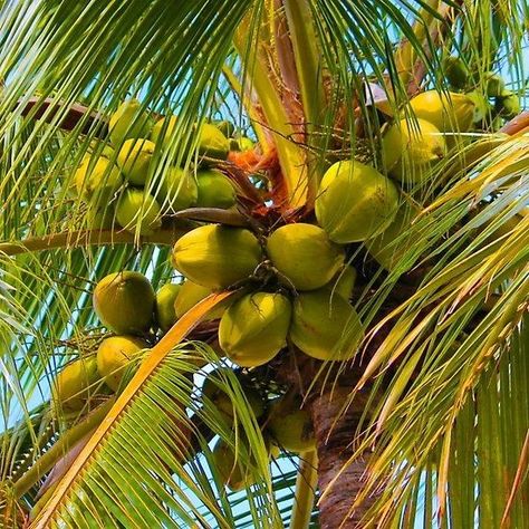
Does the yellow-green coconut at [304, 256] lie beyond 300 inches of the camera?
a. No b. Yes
a.
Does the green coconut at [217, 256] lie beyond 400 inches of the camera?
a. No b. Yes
a.
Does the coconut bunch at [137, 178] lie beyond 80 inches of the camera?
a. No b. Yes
b.
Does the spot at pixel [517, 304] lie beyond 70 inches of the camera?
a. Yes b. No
a.
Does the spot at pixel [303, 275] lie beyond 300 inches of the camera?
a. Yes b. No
b.
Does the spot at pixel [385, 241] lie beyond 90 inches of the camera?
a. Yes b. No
a.
